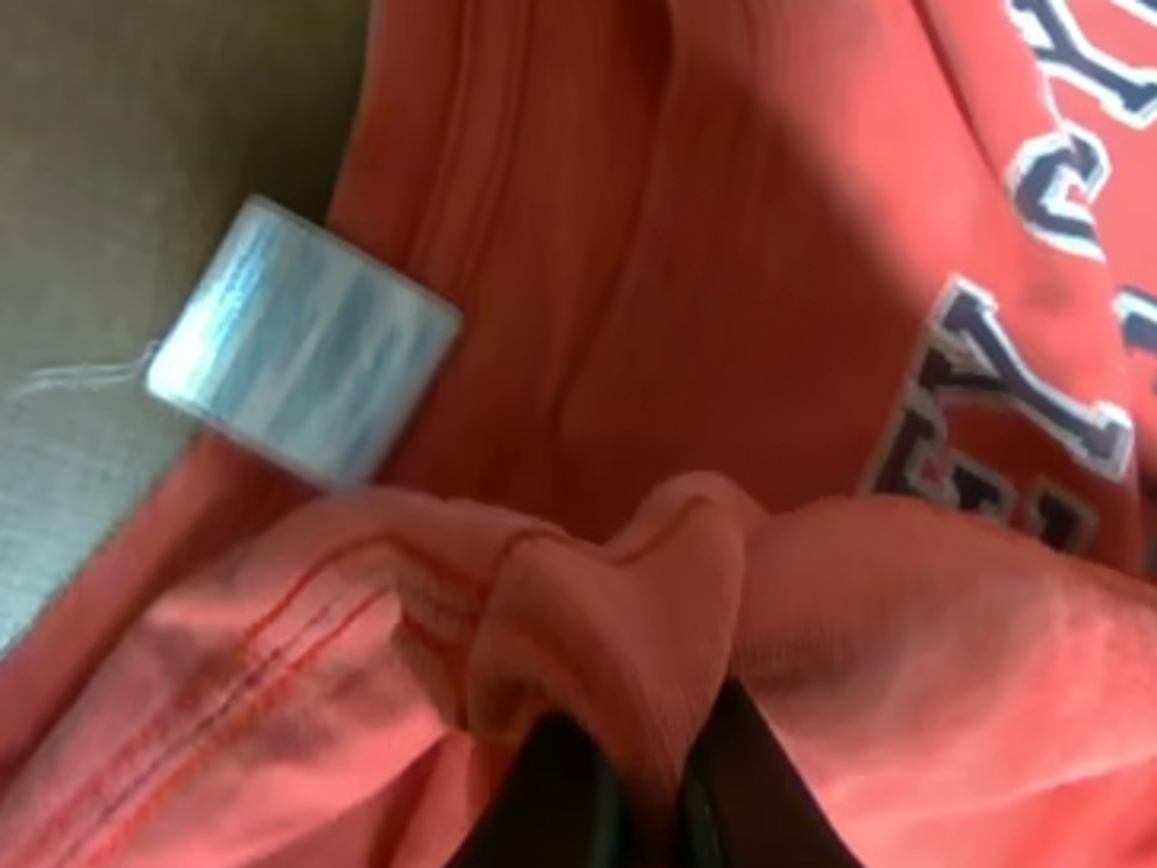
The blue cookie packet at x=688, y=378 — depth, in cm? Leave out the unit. Not in the image.
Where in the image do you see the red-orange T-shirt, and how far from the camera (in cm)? x=707, y=138, 17.7 cm
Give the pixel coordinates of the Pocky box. Not found.
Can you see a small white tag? Yep.
